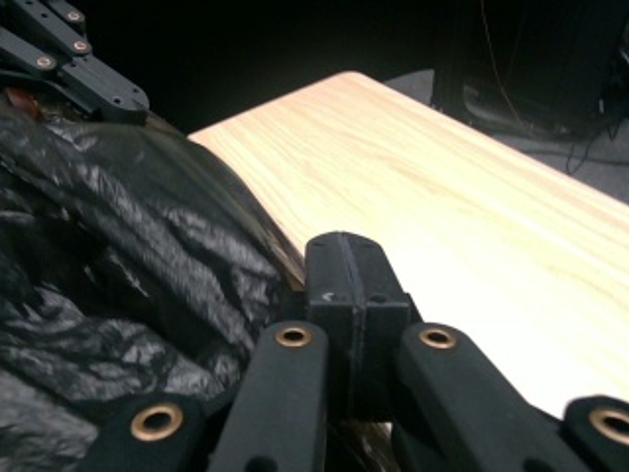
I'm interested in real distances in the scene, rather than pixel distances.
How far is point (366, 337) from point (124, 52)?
1.126 m

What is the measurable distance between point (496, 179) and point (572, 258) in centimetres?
11.3

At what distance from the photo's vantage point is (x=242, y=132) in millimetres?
553

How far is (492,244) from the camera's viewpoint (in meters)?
0.376

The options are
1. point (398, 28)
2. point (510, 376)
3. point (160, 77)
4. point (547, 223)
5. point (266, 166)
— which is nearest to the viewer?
point (510, 376)

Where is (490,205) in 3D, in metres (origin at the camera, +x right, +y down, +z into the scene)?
(0.166, -0.029, 0.411)

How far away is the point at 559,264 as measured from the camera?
1.163ft

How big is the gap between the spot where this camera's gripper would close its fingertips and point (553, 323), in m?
0.271

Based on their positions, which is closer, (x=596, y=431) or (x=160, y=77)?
(x=596, y=431)

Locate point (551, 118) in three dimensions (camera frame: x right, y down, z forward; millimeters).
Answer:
(849, -421, 1565)

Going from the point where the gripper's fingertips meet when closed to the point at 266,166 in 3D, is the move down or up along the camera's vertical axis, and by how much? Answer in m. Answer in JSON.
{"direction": "up", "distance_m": 0.087}

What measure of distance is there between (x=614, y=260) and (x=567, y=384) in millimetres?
128

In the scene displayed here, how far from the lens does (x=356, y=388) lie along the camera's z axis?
86mm

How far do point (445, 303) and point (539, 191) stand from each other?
0.169 metres

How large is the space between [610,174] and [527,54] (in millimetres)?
485

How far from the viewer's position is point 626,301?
325mm

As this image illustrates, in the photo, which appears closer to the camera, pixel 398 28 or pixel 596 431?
pixel 596 431

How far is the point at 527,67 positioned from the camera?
4.901 ft

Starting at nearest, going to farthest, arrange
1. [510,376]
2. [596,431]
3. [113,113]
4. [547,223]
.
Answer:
[596,431]
[113,113]
[510,376]
[547,223]

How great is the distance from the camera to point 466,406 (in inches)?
2.26

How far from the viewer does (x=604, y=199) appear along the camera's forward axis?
0.403 metres

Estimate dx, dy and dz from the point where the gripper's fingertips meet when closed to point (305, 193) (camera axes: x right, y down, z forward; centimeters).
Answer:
(-1.4, -5.1, 33.9)

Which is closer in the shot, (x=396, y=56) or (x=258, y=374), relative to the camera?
(x=258, y=374)

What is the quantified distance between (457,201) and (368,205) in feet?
0.277

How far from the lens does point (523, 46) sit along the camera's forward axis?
4.777 ft

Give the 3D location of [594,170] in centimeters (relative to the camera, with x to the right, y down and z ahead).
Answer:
(94.2, -22.2, 147.3)

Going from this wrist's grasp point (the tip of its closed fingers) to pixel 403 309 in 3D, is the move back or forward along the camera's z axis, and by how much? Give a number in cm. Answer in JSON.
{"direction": "back", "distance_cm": 3.2}
